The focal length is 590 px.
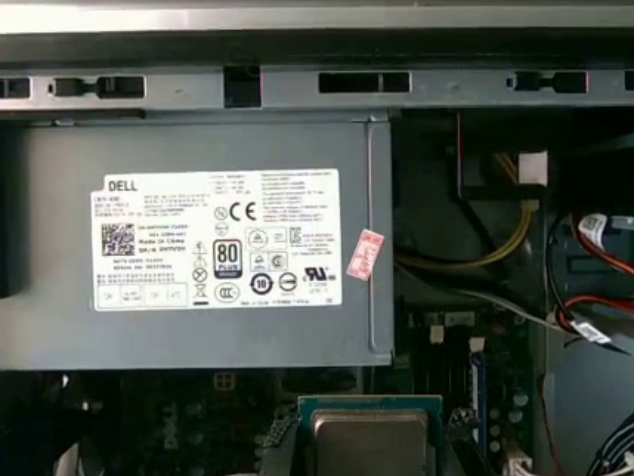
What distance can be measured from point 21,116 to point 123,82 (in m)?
0.03

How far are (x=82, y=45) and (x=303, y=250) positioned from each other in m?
0.09

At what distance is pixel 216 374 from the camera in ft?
1.06

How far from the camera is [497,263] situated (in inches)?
13.03

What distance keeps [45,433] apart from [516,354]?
23.9 cm

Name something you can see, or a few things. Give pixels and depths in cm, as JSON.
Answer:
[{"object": "power supply", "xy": [189, 237], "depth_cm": 18.4}, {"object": "cpu", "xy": [368, 469], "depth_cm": 15.2}]

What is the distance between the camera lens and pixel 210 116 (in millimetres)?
179

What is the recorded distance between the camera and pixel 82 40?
0.555ft

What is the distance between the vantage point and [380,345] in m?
0.18

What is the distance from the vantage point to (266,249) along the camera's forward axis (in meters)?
0.18

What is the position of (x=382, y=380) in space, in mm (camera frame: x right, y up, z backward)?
(37, -80, -330)

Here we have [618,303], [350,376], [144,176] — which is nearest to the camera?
[144,176]

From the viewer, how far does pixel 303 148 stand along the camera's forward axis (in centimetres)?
18.1

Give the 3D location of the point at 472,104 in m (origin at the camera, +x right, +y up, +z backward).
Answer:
(0.046, 0.040, -0.171)

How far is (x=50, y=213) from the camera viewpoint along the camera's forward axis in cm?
18.4

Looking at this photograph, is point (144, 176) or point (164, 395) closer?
point (144, 176)

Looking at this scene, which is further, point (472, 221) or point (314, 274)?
point (472, 221)

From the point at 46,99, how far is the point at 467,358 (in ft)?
0.79
